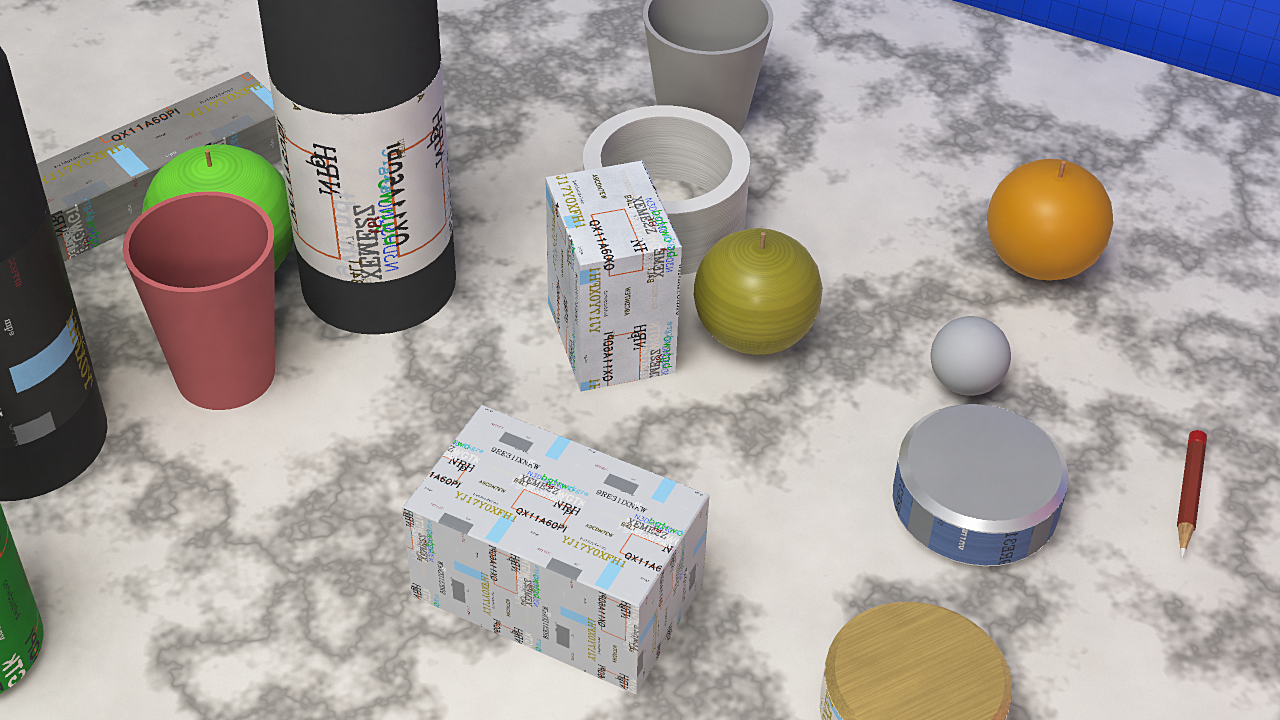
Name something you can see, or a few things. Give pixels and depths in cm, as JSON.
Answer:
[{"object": "box", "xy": [557, 546], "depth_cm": 84.5}, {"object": "cup", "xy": [707, 72], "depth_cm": 110.3}]

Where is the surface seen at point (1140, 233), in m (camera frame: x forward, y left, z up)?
(1.106, -0.298, 0.075)

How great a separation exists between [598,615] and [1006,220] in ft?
1.175

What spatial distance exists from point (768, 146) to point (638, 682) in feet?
1.348

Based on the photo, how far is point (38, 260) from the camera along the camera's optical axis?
2.841ft

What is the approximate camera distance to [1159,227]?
1.110 meters

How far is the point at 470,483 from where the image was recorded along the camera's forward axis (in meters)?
0.870

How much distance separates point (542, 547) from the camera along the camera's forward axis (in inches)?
33.26

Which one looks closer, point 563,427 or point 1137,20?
point 563,427

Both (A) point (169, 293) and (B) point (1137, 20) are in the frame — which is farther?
(B) point (1137, 20)

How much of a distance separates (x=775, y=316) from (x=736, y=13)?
0.252 m

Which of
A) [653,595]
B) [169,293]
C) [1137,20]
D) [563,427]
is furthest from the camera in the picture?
[1137,20]

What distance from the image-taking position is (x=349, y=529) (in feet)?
3.079

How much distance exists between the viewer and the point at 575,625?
33.77 inches

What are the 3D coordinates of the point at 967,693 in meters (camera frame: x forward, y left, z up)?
(0.836, -0.147, -0.150)

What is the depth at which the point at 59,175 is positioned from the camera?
1.067 metres

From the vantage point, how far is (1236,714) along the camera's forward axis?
34.37 inches

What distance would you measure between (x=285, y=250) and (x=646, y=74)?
0.290 m
